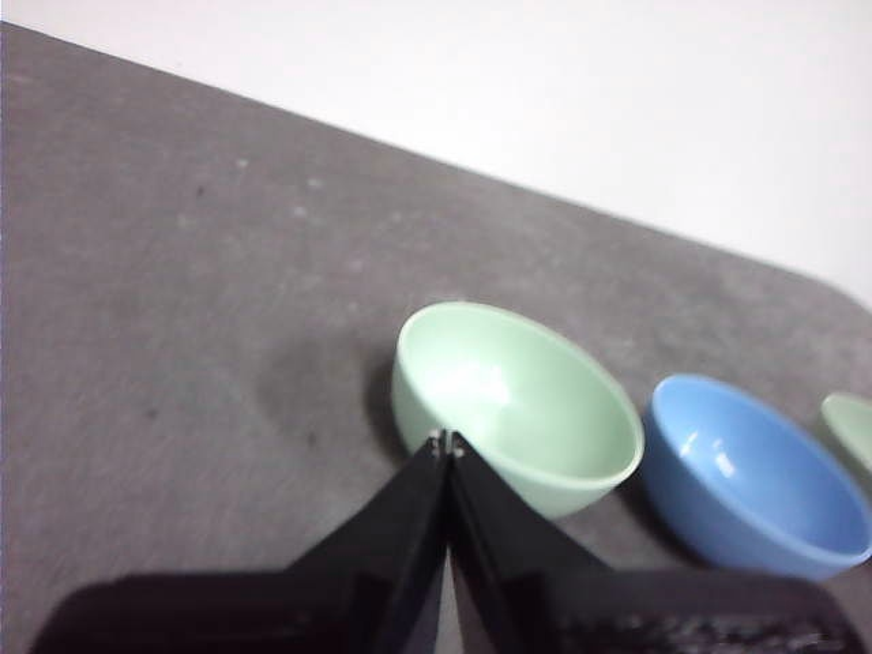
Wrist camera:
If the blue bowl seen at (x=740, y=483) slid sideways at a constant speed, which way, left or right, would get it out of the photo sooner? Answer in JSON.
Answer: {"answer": "right"}
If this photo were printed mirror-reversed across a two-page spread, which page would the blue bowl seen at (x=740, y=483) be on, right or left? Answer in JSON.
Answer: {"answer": "left"}
